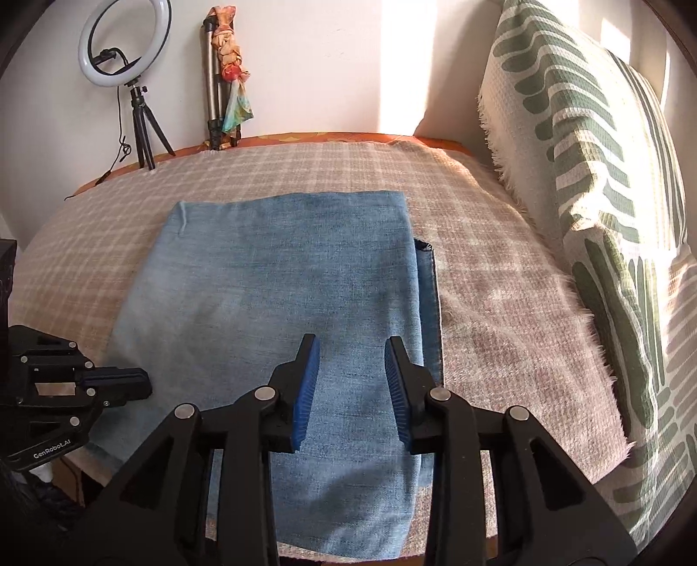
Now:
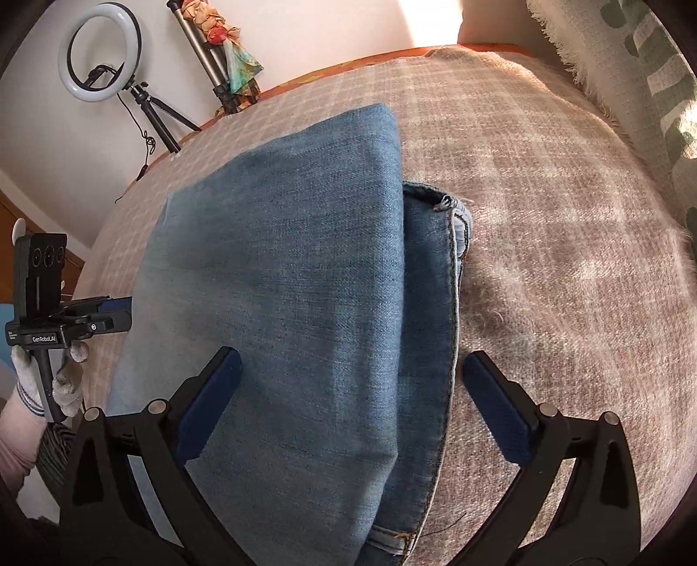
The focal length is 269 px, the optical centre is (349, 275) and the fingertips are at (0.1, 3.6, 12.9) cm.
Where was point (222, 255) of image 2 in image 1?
[271, 264]
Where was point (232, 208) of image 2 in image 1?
[289, 228]
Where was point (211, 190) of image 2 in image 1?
[256, 212]
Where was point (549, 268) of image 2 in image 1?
[473, 293]
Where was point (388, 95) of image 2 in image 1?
[362, 173]
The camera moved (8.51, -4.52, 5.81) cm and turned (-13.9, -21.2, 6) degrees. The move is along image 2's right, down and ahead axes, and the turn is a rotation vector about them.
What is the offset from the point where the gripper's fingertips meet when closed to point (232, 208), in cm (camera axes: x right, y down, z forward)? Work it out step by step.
Same point in image 1: (289, 228)
Lens distortion: small
With the camera's turn undone = (289, 228) rotated by (13.9, 21.2, -6) degrees = (381, 159)
Shift in x = 381 - 232 = 149 px
Pixels from centre = 381 - 349 = 32 px
Depth = (focal length * move right - pixels from centre * move ahead) / shift = (269 * 8.51 - 32 * 5.81) / 149 = (2289.19 - 185.92) / 149 = 2103.27 / 149 = 14.1 cm
Right of the camera ≈ -6.7 cm
Down from the camera ≈ -3.8 cm
Offset = (right, down, depth) - fingertips = (-6.7, -3.8, 14.1) - (0.1, 3.6, 12.9) = (-6.8, -7.4, 1.2) cm
Would closing now pinch that exact spot? no
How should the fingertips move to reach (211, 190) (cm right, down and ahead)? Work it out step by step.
Same point in image 1: (256, 212)
Lens distortion: too large to triangulate
Estimated depth ≈ 15.2 cm
Right of the camera ≈ -9.0 cm
Down from the camera ≈ -5.5 cm
Offset = (right, down, depth) - fingertips = (-9.0, -5.5, 15.2) - (0.1, 3.6, 12.9) = (-9.1, -9.1, 2.3) cm
Would closing now pinch that exact spot? no
